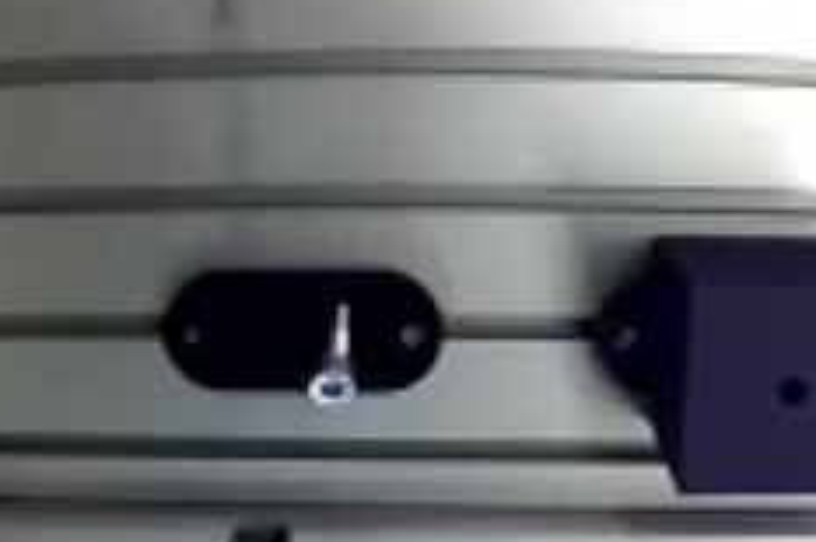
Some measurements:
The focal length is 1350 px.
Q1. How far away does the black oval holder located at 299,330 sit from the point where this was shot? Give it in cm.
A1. About 49.5 centimetres

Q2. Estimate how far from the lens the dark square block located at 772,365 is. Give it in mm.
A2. About 434 millimetres

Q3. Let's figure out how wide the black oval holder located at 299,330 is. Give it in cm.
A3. About 4.7 centimetres

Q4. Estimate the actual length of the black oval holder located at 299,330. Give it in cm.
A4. About 10.6 centimetres

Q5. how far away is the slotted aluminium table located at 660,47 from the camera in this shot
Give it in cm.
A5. About 46.8 centimetres

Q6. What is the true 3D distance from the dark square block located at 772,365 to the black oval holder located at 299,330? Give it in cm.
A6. About 17.1 centimetres

